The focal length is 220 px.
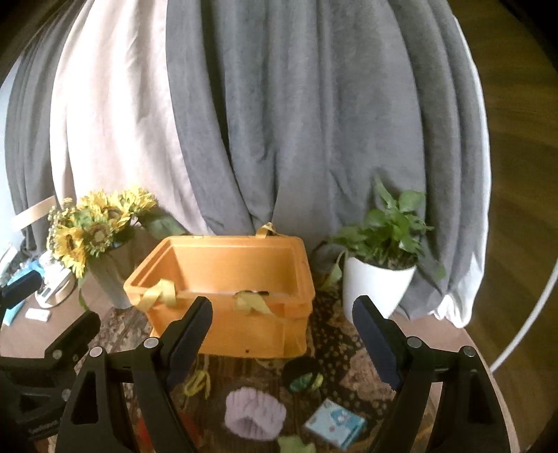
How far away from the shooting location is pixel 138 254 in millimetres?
405

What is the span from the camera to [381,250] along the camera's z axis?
13.83 inches

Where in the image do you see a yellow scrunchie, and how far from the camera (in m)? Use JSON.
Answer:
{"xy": [197, 383], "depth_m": 0.268}

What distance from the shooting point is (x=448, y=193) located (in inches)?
11.20

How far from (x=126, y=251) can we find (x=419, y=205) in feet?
1.953

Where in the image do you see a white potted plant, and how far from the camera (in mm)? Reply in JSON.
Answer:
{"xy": [380, 275], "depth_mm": 319}

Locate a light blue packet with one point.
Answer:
(335, 427)

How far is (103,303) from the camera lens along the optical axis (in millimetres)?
396

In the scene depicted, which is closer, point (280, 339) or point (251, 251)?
point (280, 339)

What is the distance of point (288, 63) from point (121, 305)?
62.5 cm

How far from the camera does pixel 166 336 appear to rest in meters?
0.073

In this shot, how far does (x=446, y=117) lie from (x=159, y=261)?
22.88 inches

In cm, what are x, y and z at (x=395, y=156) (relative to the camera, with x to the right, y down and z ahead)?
(20.8, -15.3, 33.5)

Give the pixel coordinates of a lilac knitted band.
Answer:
(253, 415)

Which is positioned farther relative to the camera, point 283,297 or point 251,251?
point 251,251

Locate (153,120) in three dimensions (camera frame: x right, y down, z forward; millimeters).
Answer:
(-304, -281, 382)

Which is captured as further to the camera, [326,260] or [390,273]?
[326,260]

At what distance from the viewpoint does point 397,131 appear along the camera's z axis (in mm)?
311

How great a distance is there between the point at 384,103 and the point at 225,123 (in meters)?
0.321

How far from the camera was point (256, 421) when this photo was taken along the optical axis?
0.182 m

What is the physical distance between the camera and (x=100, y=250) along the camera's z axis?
0.866ft
